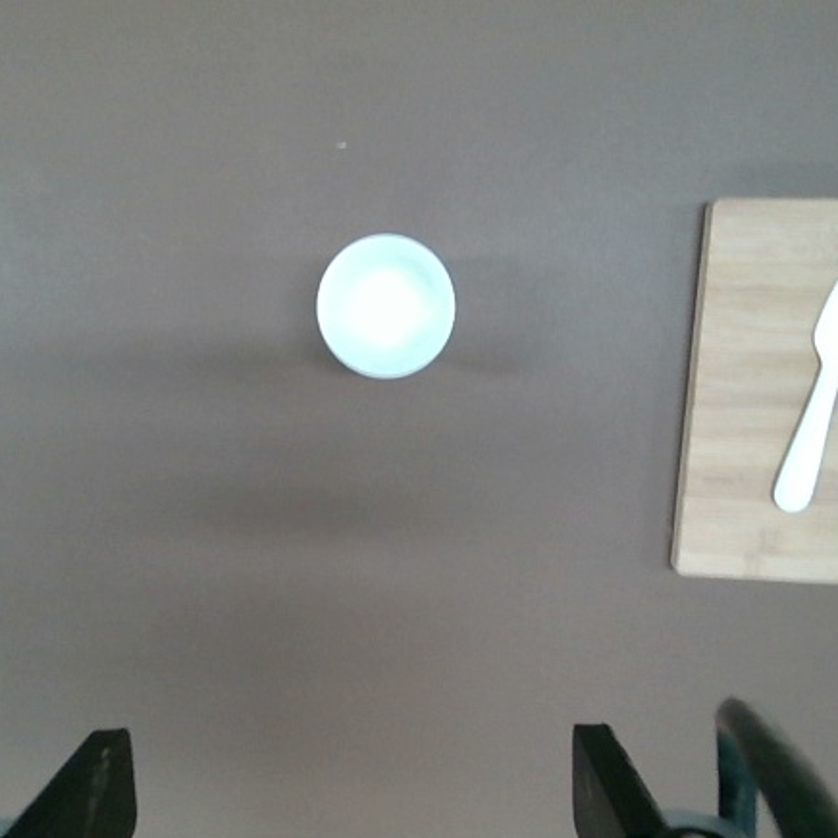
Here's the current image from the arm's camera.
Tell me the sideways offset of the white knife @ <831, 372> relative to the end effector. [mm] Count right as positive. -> 277
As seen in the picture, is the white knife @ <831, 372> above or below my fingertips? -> above
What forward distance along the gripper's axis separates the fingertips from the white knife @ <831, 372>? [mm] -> 300
